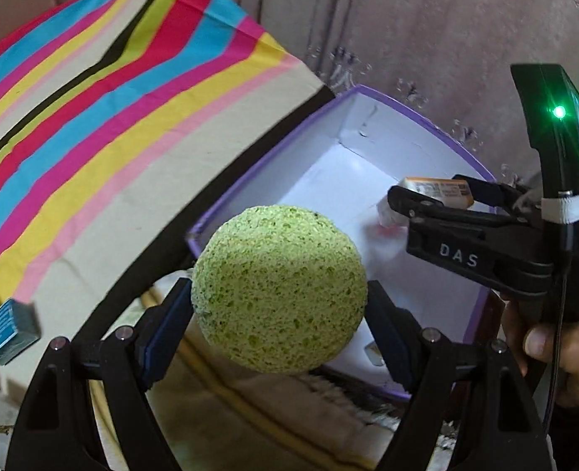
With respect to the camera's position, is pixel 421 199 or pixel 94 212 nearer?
pixel 421 199

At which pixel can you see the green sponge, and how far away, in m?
[279, 289], 0.103 m

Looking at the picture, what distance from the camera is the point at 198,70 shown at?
28.6 centimetres

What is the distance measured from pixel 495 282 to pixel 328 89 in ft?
1.00

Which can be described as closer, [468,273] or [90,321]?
[468,273]

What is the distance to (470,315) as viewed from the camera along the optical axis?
200 mm

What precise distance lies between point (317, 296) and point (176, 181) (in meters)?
0.16

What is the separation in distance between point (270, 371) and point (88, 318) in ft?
0.46

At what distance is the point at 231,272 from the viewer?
10.4cm

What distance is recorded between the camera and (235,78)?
28.4 centimetres

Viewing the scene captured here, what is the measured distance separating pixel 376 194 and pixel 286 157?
6.95 inches

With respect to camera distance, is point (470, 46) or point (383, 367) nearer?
point (383, 367)

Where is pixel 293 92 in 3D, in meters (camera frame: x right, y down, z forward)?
(0.006, -0.176, 0.283)

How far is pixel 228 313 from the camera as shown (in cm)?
10.1

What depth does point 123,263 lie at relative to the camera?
0.16 m

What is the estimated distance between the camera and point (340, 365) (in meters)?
0.25

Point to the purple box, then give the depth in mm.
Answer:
[406,126], 314 mm

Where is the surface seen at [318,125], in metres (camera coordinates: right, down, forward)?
(0.033, -0.122, 0.269)

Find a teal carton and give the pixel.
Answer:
(8,330)

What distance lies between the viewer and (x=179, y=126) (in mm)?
229
